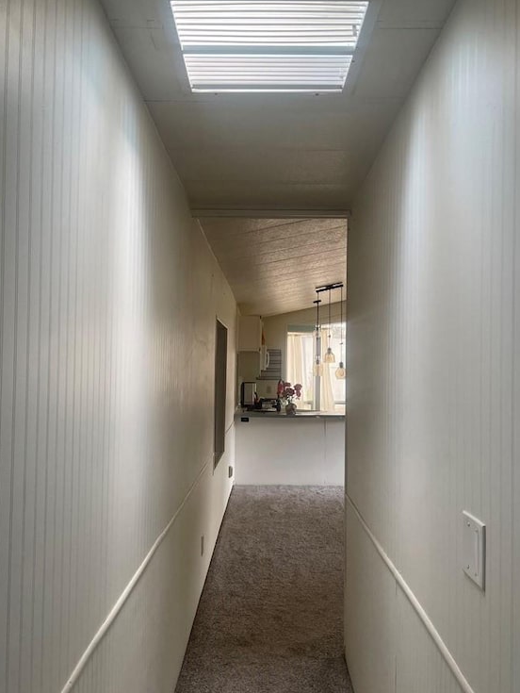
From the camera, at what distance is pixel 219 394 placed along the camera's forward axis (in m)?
4.67

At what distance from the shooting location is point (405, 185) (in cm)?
152

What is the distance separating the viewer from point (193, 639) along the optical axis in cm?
254

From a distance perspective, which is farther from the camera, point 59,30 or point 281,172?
point 281,172

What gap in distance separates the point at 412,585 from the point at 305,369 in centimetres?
716

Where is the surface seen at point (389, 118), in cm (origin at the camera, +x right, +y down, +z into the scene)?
(45, -79, 161)

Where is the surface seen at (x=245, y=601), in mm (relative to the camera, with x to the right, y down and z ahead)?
(-97, 1684, 3007)

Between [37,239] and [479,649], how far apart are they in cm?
115

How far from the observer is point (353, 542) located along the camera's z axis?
225 centimetres

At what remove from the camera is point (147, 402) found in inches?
63.8

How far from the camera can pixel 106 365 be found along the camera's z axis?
3.91 feet

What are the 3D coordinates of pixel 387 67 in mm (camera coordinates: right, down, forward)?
(363, -793, 1323)

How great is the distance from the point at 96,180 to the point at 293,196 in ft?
4.74

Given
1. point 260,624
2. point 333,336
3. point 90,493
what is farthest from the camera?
point 333,336

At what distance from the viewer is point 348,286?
2.61 metres

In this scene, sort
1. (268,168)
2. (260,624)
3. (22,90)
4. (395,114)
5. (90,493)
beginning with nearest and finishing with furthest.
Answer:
1. (22,90)
2. (90,493)
3. (395,114)
4. (268,168)
5. (260,624)

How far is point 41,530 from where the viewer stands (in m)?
0.83

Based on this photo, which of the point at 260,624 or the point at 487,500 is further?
the point at 260,624

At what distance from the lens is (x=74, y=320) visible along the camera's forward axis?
0.98m

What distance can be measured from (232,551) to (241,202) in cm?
284

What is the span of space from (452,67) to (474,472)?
942 millimetres

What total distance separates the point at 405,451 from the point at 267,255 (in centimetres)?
261

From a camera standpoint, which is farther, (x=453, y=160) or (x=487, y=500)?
(x=453, y=160)
